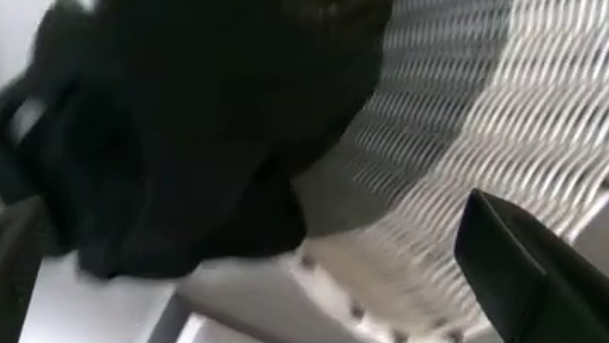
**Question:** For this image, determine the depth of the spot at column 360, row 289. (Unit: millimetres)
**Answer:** 337

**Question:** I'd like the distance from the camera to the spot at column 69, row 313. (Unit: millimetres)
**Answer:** 645

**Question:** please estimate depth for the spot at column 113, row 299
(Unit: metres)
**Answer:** 0.668

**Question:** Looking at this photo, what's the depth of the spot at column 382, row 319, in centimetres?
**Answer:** 30.0

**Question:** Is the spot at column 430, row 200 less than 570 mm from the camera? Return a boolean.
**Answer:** true

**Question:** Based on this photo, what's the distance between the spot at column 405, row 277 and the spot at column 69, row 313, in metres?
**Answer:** 0.470

